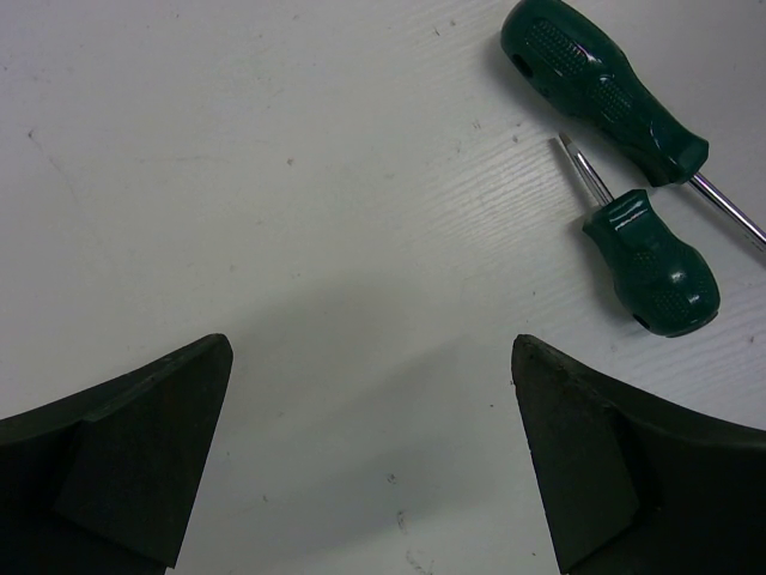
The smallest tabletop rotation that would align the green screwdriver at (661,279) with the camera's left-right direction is 57 degrees.
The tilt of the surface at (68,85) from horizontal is 0 degrees.
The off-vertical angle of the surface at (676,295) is 77 degrees.
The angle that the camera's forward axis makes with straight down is 4 degrees.
